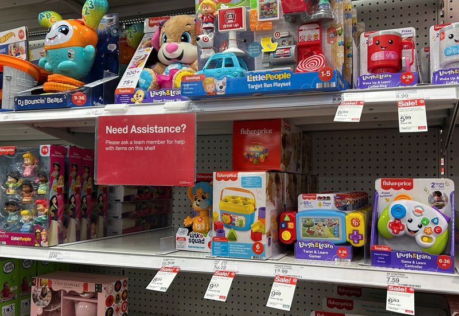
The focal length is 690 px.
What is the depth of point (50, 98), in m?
2.010
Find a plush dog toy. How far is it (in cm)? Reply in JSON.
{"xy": [172, 54], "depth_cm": 203.5}
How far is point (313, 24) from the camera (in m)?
1.791
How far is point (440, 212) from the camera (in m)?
1.654
